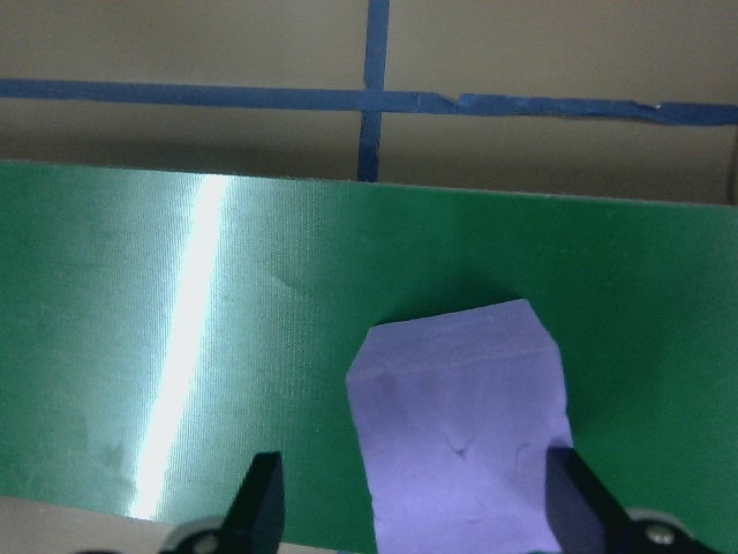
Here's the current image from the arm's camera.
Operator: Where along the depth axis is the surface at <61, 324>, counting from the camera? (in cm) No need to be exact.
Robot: 22cm
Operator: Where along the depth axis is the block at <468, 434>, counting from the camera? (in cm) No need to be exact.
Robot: 16cm
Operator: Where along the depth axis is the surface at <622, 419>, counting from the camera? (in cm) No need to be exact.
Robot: 20cm
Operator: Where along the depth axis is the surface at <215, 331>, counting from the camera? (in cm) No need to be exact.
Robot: 21cm
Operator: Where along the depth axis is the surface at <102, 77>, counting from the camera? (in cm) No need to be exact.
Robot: 28cm
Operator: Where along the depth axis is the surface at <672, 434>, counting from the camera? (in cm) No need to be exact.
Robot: 19cm
